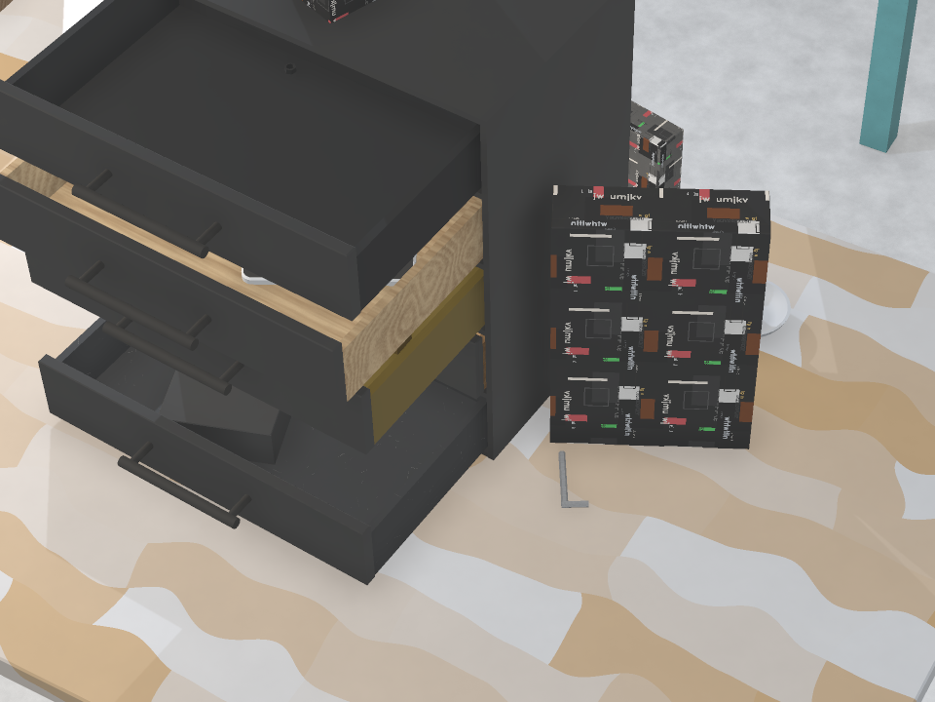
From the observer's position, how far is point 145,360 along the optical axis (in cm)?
228.6

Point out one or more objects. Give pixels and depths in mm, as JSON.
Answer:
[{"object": "box", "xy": [656, 314], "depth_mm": 2076}]

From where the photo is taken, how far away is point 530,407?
2.224 meters

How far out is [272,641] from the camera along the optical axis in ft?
6.772

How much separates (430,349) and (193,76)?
32.6 centimetres

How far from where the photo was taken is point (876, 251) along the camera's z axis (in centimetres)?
369.5

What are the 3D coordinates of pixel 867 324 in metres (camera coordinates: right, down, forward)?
(0.398, -0.027, 2.311)

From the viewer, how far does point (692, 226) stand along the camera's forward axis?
78.82 inches

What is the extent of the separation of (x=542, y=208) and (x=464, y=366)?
0.541ft

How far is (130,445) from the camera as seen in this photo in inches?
86.18

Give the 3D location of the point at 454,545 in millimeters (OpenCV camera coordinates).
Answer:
(-12, 178, 2133)

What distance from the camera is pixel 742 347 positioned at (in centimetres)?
210.0

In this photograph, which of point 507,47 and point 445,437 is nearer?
point 507,47

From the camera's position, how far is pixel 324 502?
206.5 cm

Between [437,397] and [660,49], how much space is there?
1.922 metres

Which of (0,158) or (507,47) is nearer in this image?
(507,47)

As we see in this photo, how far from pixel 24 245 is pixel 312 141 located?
269 millimetres

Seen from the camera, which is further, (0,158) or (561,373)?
(0,158)
